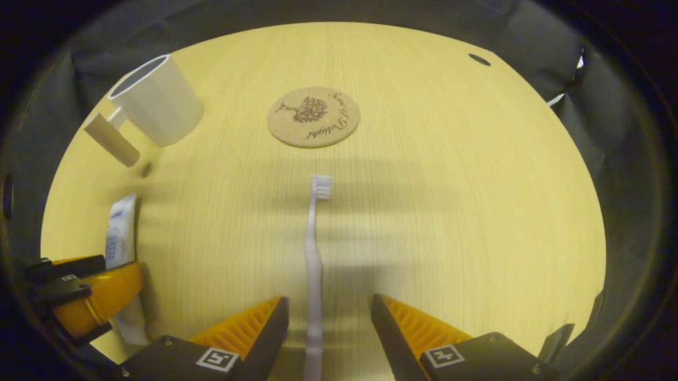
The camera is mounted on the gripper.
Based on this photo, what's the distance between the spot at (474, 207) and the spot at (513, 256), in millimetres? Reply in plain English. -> The Euclidean distance from the spot at (474, 207) to the spot at (513, 256) measures 71 mm.
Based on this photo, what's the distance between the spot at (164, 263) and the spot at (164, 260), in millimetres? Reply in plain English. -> The Euclidean distance from the spot at (164, 263) to the spot at (164, 260) measures 4 mm.
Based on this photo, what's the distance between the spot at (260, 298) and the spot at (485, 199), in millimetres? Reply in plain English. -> The Euclidean distance from the spot at (260, 298) to the spot at (485, 199) measures 219 mm.
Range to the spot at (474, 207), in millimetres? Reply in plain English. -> Seen from the camera, the spot at (474, 207) lies at a depth of 175 mm.
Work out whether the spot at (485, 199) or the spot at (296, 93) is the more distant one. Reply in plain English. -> Of the spot at (485, 199) and the spot at (296, 93), the more distant from the viewpoint is the spot at (296, 93).
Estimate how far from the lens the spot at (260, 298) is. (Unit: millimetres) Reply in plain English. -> Measured from the camera, the spot at (260, 298) is 139 mm away.
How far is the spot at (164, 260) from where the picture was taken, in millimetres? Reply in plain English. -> Along the camera's viewing axis, the spot at (164, 260) is 146 mm out.
